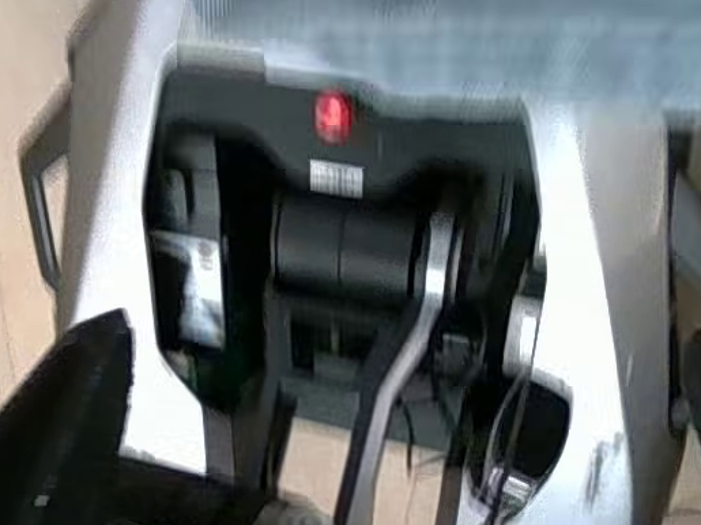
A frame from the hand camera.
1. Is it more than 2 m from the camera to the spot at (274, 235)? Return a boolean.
false
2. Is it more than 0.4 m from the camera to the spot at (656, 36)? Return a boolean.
false
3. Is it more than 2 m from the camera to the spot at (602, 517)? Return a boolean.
false
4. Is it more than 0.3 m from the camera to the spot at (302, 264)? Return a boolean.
true
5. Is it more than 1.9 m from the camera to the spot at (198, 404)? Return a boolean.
false
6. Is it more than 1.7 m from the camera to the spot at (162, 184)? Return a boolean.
false
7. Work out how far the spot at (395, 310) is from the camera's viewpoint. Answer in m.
0.705 m
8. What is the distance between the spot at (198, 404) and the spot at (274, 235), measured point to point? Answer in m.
0.225 m
